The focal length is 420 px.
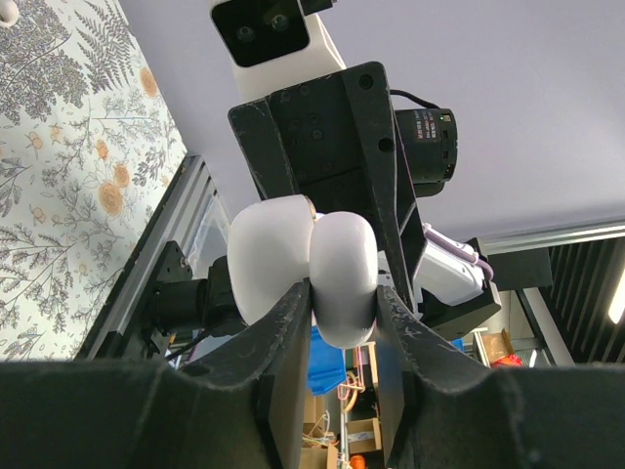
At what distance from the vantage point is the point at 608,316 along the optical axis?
3334mm

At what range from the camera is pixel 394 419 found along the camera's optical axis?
0.08 m

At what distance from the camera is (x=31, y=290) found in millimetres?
370

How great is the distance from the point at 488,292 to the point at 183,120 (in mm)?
544

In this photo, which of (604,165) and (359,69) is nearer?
(359,69)

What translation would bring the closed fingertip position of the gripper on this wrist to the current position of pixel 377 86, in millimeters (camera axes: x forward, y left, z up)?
(53, -21, 92)

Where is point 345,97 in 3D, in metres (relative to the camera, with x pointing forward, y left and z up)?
(0.209, -0.017, 0.068)

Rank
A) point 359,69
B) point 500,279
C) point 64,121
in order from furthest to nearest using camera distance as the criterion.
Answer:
point 500,279, point 64,121, point 359,69

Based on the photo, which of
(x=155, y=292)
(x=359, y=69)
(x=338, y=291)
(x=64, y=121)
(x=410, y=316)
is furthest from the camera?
(x=155, y=292)

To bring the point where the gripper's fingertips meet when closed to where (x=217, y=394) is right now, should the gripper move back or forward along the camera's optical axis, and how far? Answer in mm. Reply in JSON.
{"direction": "back", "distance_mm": 105}

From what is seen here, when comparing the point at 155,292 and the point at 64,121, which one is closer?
the point at 64,121

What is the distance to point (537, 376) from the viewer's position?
32mm

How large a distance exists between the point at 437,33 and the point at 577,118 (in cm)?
29.3

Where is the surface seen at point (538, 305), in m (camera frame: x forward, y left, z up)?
(4.201, -2.376, -0.744)

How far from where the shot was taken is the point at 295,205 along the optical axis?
146 mm

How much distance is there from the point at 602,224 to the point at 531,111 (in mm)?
321

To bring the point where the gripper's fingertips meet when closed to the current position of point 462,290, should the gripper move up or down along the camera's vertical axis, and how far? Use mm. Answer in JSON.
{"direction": "down", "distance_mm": 44}

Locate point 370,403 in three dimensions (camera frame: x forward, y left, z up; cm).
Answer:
(401.7, -56.9, -163.6)

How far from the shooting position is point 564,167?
74.3cm

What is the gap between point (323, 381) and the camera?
1.01 meters

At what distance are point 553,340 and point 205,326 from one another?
4.38 meters

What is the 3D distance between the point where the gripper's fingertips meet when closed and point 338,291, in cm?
1.8

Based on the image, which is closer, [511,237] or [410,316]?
[410,316]

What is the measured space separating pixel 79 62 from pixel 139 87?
114 mm

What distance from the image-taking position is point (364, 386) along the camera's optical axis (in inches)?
161.69

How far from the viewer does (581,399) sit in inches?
1.20

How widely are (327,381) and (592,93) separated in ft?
2.64
